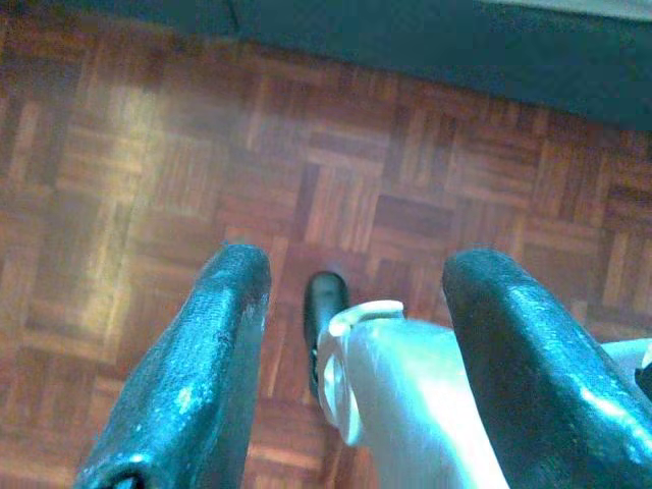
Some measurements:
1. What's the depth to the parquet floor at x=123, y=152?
I'd estimate 642 millimeters.
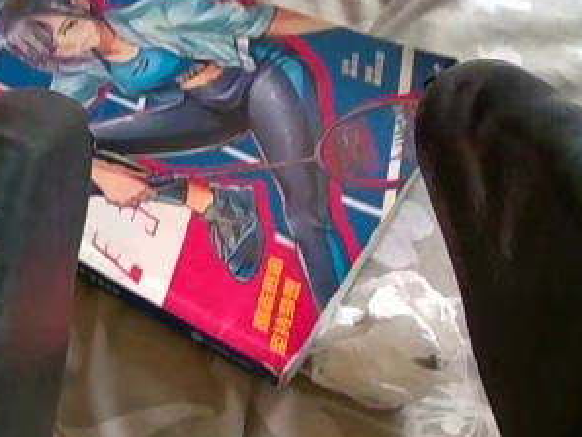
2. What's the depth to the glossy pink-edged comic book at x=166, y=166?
I'd estimate 302 millimeters.
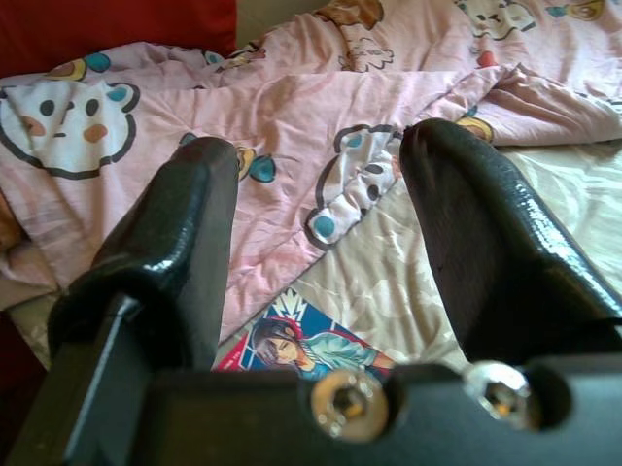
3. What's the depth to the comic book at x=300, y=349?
I'd estimate 385 millimeters.
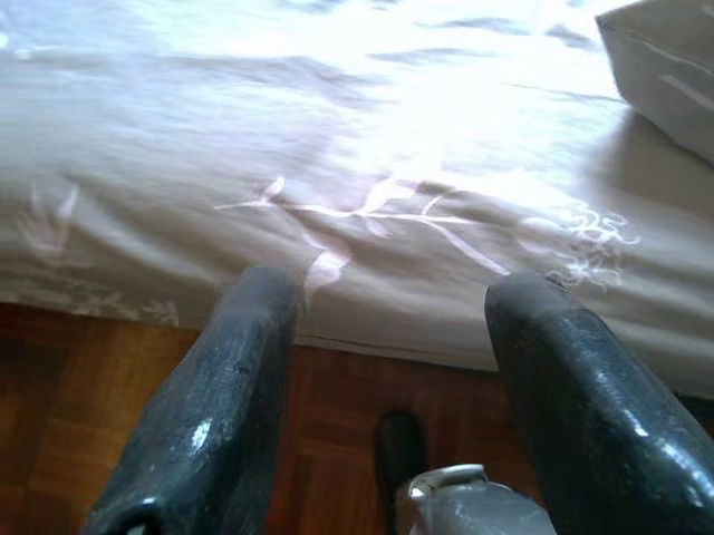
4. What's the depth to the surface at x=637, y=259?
I'd estimate 267 millimeters.
